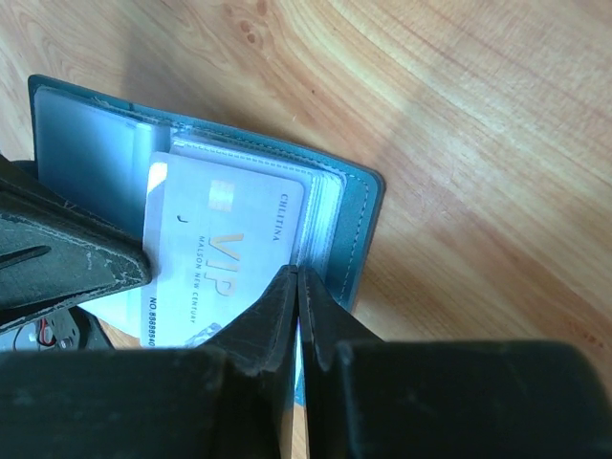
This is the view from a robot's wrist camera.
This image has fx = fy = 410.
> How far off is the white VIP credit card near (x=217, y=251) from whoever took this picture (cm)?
14.9cm
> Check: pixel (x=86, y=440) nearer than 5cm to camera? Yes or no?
Yes
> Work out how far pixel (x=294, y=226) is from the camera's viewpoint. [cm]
14.1cm
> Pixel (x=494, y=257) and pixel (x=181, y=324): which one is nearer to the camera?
Pixel (x=494, y=257)
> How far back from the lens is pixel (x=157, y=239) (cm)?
14.9cm
